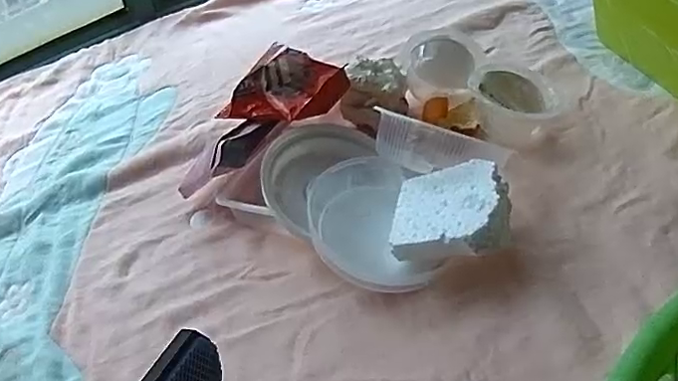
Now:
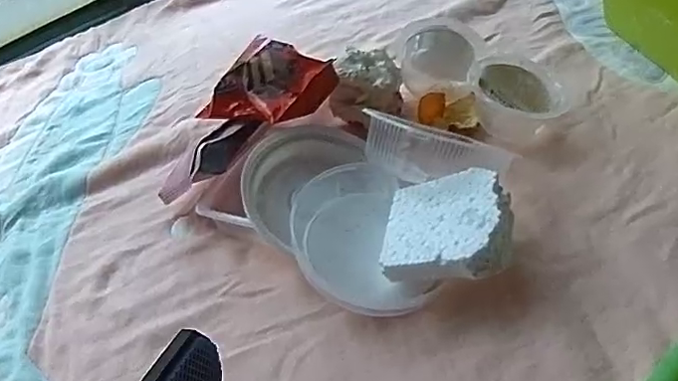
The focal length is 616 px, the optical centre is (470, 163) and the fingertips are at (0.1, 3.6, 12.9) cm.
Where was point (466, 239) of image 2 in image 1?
[468, 220]
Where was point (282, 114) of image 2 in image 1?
[298, 113]
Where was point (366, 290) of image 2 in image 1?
[377, 268]
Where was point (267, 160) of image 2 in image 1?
[283, 155]
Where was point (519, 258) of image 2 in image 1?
[515, 243]
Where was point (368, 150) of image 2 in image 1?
[378, 145]
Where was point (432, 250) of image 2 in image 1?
[437, 230]
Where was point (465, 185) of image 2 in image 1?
[467, 174]
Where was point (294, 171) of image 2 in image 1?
[308, 165]
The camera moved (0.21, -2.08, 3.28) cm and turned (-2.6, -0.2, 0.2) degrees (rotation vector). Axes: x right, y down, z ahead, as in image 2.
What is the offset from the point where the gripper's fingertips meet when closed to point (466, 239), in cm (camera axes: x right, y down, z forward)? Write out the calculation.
Same point in image 1: (468, 220)
Lens distortion: small
With the camera's turn undone = (468, 220) rotated by (2.6, 0.2, -0.2) degrees = (470, 192)
Disparity in y = 192 − 239 = -47 px
Pixels from centre = 192 − 163 = 29 px
Depth = (focal length × move down − pixels from centre × move ahead) ÷ disparity = (616 × (-2.08) − 29 × 3.28) ÷ (-47) = (-1281.28 − 95.12) ÷ (-47) = -1376.4 ÷ (-47) = 29.3 cm
Right of the camera = (x − centre x) × depth ÷ focal length = (466 − 470) × 29.3 ÷ 616 = -0.2 cm
Down from the camera = (y − centre y) × depth ÷ focal length = (239 − 163) × 29.3 ÷ 616 = 3.6 cm
From the fingertips = (right, down, depth) − fingertips = (-0.2, 3.6, 29.3) − (0.1, 3.6, 12.9) = (-0.3, 0.0, 16.4) cm
Between the fingers? no
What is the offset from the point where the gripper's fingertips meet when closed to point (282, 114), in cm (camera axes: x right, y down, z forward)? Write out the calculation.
Same point in image 1: (298, 113)
Lens distortion: small
With the camera's turn undone = (298, 113) rotated by (2.6, 0.2, -0.2) degrees = (299, 85)
Disparity in y = 85 − 114 = -29 px
Pixels from centre = 85 − 163 = -78 px
Depth = (focal length × move down − pixels from centre × move ahead) ÷ disparity = (616 × (-2.08) − (-78) × 3.28) ÷ (-29) = (-1281.28 − (-255.84)) ÷ (-29) = -1025.44 ÷ (-29) = 35.4 cm
Right of the camera ≈ -11.2 cm
Down from the camera ≈ -2.9 cm
From the fingertips = (right, down, depth) − fingertips = (-11.2, -2.9, 35.4) − (0.1, 3.6, 12.9) = (-11.3, -6.5, 22.5) cm
Between the fingers? no
